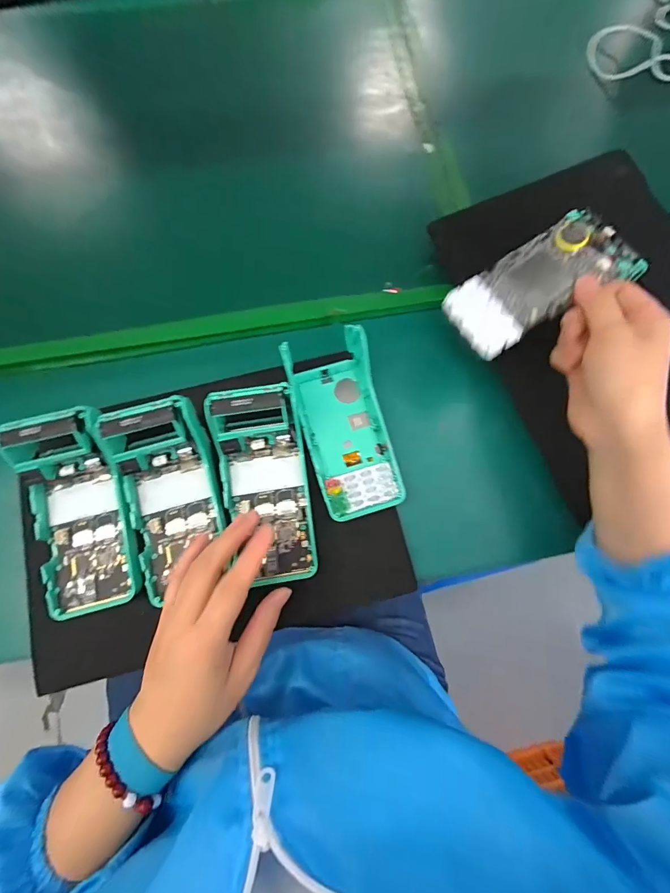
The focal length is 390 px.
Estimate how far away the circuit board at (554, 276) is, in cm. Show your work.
Opposite edges: (463, 338), (618, 235)
Physical size ~ 15.5 cm
Size in pixels = sqrt((618 - 463)**2 + (338 - 235)**2) = 186 px
Depth = focal length * physical size / size in pixels = 390 * 15.5 / 186 = 32.5 cm
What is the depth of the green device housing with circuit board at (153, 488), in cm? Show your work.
Opposite edges: (99, 414), (162, 603)
Physical size ~ 17.4 cm
Size in pixels = sqrt((162 - 99)**2 + (603 - 414)**2) = 199 px
Depth = focal length * physical size / size in pixels = 390 * 17.4 / 199 = 34.1 cm
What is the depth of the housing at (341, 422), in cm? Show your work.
Opposite edges: (345, 325), (396, 506)
Physical size ~ 17.7 cm
Size in pixels = sqrt((396 - 345)**2 + (506 - 325)**2) = 188 px
Depth = focal length * physical size / size in pixels = 390 * 17.7 / 188 = 36.7 cm
